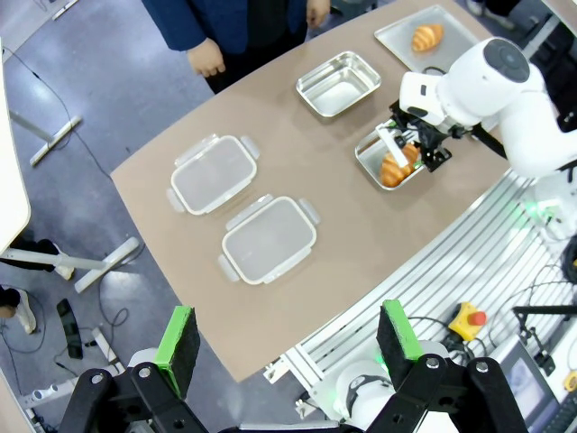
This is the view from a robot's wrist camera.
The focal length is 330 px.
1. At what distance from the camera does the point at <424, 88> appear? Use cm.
roughly 43.9 cm
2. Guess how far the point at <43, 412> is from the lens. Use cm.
roughly 147.0 cm
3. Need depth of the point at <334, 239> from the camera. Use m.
roughly 0.699 m
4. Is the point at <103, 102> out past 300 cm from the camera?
no
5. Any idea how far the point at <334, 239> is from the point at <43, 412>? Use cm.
roughly 228.1 cm
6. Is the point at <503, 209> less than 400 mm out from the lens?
no
